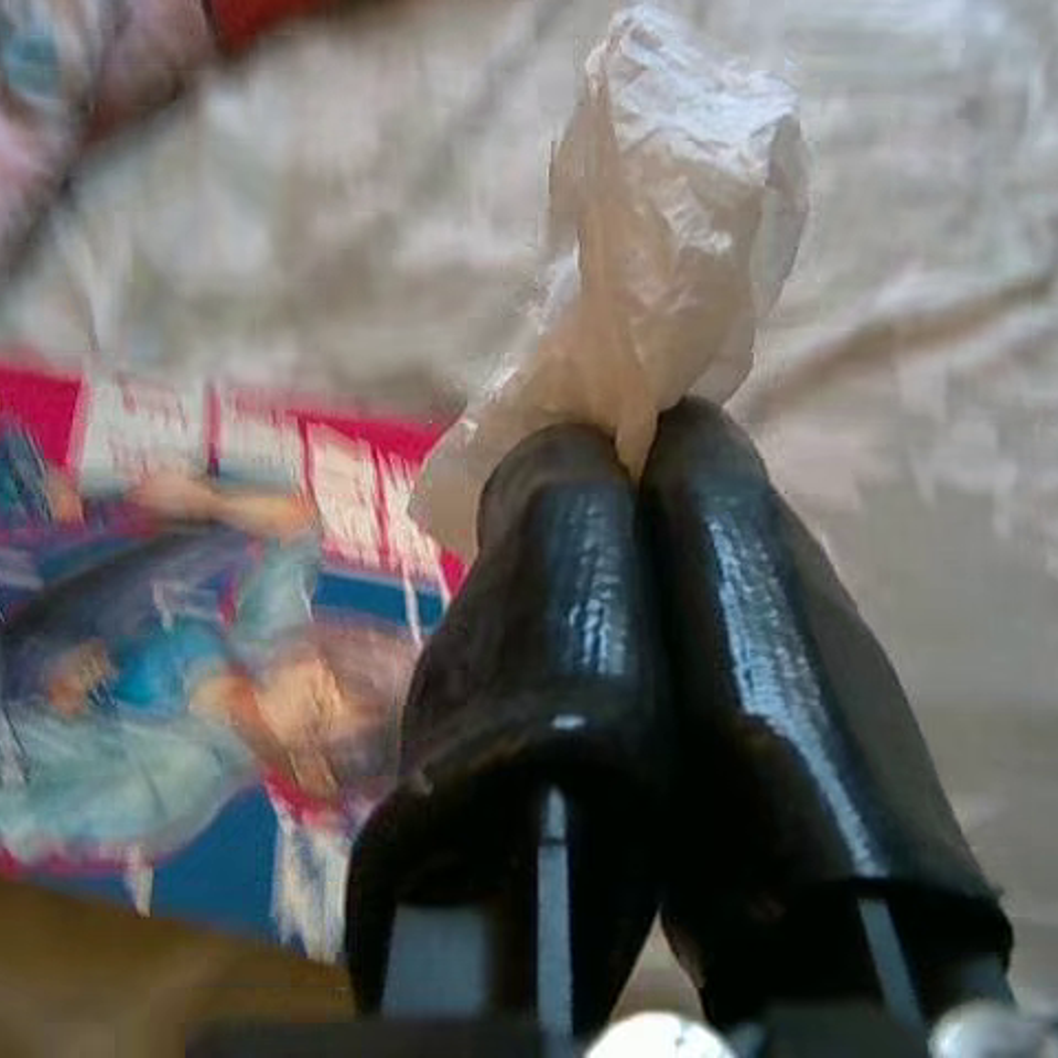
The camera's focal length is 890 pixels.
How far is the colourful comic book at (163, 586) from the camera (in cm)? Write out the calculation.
Actual size ≈ 15.2 cm
Opposite edges: (98, 892), (208, 382)
Size in the image = √((208 - 98)² + (892 - 382)²) = 522 px
Depth = focal length × actual size / size in the image = 890 × 15.2 / 522 = 25.9 cm
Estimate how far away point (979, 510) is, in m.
0.263
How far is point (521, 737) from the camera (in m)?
0.070
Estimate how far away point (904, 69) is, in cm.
36.3
